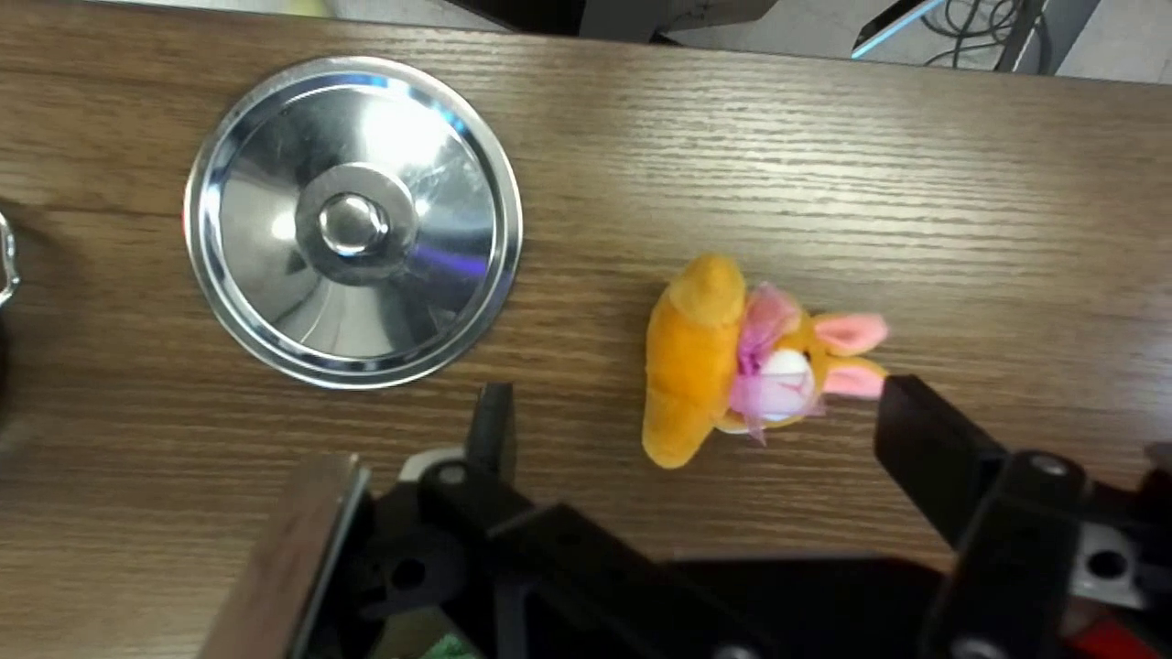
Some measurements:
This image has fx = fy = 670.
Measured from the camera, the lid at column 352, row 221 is 20 cm away.
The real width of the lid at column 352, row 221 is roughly 10 cm.
